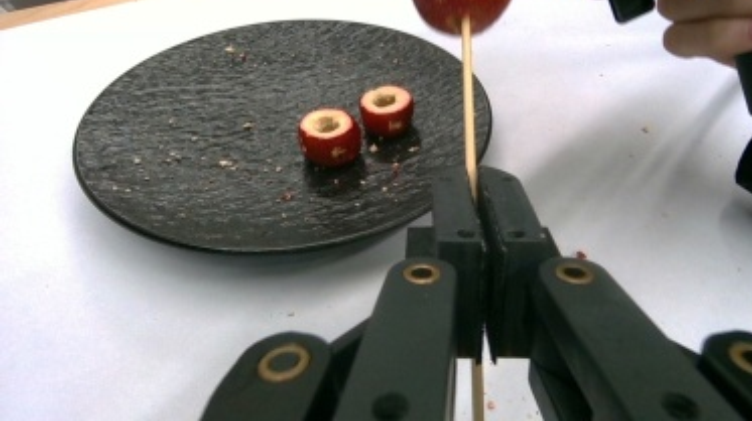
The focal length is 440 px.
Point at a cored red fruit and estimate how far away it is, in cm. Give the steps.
Position in the image: (388, 103)
Endpoints: (361, 111), (412, 111)
Size in pixels = 412 - 361 = 51 px
Actual size ≈ 2.7 cm
Depth = focal length * actual size / size in pixels = 440 * 2.7 / 51 = 23.3 cm
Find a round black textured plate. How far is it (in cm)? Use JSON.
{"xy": [194, 170], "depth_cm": 20.8}
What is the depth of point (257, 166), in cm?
21.5
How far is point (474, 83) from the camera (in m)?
0.261
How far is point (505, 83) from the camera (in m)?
0.310
